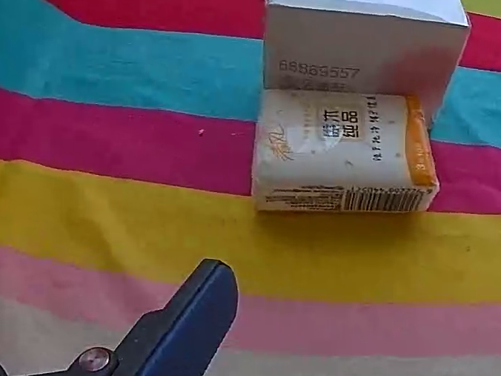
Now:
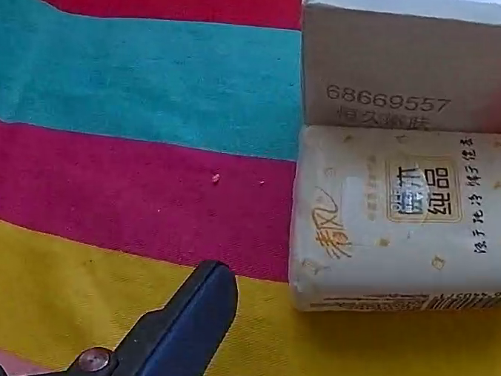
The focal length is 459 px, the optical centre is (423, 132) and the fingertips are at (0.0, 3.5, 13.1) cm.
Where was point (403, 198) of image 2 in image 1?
[327, 127]
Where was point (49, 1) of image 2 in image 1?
[67, 13]
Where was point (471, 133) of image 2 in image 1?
[375, 94]
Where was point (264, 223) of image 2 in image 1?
[233, 158]
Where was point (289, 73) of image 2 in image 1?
[250, 65]
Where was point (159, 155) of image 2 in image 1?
[154, 117]
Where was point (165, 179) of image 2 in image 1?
[158, 132]
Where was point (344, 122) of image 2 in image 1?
[290, 86]
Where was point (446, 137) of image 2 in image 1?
[357, 95]
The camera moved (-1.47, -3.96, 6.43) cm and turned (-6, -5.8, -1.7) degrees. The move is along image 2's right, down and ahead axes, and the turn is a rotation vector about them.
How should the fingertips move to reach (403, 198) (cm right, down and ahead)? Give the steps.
In image 1: (327, 127)
Lens distortion: small
Without the rotation = (327, 127) rotated by (6, 5.8, 1.7) degrees = (375, 77)
Parallax in y = 77 − 198 = -121 px
Pixels from centre = 77 − 132 = -55 px
Depth = (focal length × move down − pixels from centre × move ahead) ÷ parallax = (459 × (-3.96) − (-55) × 6.43) ÷ (-121) = (-1817.64 − (-353.65)) ÷ (-121) = -1463.99 ÷ (-121) = 12.1 cm
Right of the camera = (x − centre x) × depth ÷ focal length = (403 − 423) × 12.1 ÷ 459 = -0.5 cm
Down from the camera = (y − centre y) × depth ÷ focal length = (198 − 132) × 12.1 ÷ 459 = 1.7 cm
From the fingertips = (right, down, depth) − fingertips = (-0.5, 1.7, 12.1) − (0.0, 3.5, 13.1) = (-0.5, -1.8, -1.0) cm
Between the fingers? no
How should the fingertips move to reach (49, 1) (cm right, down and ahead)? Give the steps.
In image 1: (67, 13)
Lens distortion: large, but it mostly cancels out here
Without the rotation = (67, 13) rotated by (6, 5.8, 1.7) degrees = (130, -39)
Parallax in x = 130 − 49 = 81 px
Pixels from centre = 130 − 423 = -293 px
Depth = (focal length × move right − pixels from centre × move ahead) ÷ parallax = (459 × (-1.47) − (-293) × 6.43) ÷ 81 = (-674.73 − (-1883.99)) ÷ 81 = 1209.26 ÷ 81 = 14.9 cm
Right of the camera ≈ -16.8 cm
Down from the camera ≈ -5.8 cm
From the fingertips = (right, down, depth) − fingertips = (-16.8, -5.8, 14.9) − (0.0, 3.5, 13.1) = (-16.8, -9.3, 1.8) cm
Between the fingers? no
